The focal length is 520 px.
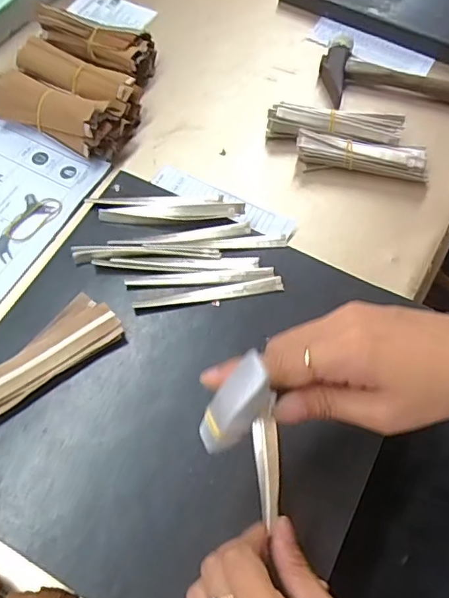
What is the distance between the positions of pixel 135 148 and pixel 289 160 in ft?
0.51

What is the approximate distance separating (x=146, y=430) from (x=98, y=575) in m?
0.10

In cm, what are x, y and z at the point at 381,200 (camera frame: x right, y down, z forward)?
(15.3, -9.6, 50.4)

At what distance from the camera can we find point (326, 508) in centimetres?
36.0

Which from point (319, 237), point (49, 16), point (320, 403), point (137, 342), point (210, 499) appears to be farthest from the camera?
point (49, 16)

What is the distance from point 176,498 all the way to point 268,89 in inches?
17.00

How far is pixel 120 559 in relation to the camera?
0.34 metres

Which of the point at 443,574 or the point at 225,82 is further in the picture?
the point at 225,82

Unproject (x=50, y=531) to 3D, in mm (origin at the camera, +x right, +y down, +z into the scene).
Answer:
(-116, 155, 348)

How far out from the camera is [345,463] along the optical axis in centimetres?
36.0

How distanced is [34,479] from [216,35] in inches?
20.00

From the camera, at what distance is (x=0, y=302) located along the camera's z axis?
442 millimetres

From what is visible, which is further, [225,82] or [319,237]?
[225,82]

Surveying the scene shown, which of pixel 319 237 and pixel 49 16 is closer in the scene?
pixel 319 237

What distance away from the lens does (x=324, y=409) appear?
10.77 inches

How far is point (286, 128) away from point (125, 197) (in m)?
0.18

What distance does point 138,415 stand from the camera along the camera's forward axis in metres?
0.38

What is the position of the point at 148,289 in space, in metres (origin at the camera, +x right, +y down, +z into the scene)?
(-0.063, -0.008, 0.430)

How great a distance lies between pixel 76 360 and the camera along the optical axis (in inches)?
15.45

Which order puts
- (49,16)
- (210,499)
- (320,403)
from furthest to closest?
1. (49,16)
2. (210,499)
3. (320,403)

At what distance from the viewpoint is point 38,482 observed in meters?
0.36

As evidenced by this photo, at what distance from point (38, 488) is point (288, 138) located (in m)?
0.39

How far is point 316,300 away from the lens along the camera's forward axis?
0.43 m
